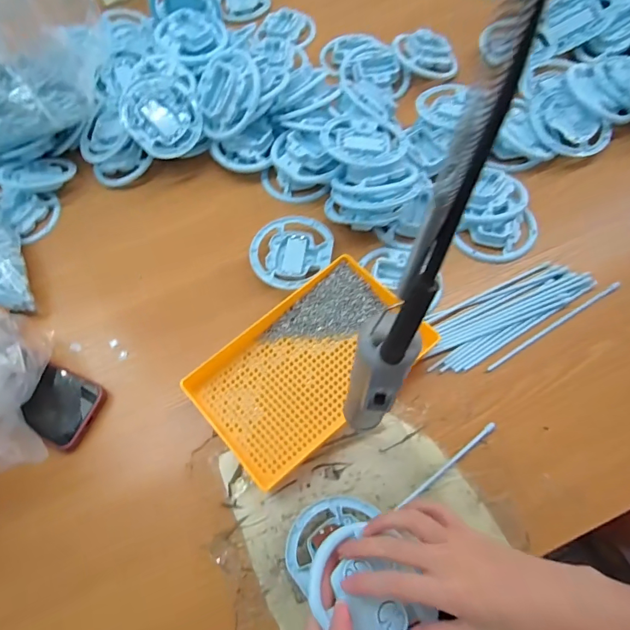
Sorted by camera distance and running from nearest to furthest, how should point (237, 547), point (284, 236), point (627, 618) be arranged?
point (627, 618)
point (237, 547)
point (284, 236)

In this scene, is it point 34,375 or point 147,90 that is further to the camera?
point 147,90

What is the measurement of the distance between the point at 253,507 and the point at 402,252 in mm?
343

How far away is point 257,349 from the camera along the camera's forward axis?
46.1cm

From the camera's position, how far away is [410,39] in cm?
67.6

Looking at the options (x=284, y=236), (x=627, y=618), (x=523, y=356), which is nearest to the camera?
(x=627, y=618)

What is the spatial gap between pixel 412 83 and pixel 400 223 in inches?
10.45

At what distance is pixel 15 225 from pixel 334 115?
1.514ft

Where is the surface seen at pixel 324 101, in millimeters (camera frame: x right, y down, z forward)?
(6, -270, 563)

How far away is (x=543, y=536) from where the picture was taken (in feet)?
1.278

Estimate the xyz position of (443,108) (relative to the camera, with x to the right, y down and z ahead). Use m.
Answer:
(0.162, -0.266, 0.596)

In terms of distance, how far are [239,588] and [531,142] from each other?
25.07 inches

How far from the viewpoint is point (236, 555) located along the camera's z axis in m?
0.369

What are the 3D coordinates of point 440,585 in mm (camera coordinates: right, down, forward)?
(87, 193, 280)

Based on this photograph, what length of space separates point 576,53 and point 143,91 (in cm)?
63.8

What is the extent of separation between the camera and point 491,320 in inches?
19.62

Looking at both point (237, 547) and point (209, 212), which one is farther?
point (209, 212)

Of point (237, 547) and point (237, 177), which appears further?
point (237, 177)

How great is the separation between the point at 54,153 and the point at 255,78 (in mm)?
325

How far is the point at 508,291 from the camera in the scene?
1.717ft

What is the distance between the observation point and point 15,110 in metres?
0.523

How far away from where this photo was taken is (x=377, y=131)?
22.09 inches

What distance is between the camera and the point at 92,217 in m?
0.565
